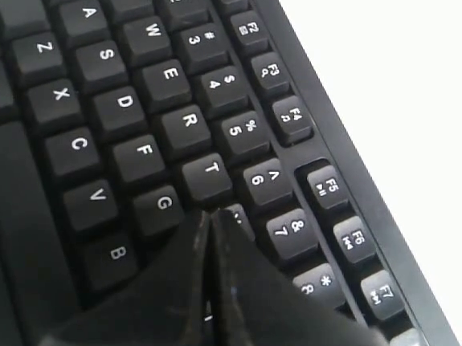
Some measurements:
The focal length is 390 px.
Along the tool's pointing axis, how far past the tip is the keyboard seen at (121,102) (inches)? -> Around 1.3 in
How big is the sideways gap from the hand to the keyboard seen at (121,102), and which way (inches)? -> Left by 1.2 in
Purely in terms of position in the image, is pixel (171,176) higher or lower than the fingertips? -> Higher
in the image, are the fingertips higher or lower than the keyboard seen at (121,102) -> Lower
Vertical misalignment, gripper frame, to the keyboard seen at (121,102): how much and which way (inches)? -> Up by 1.6 in
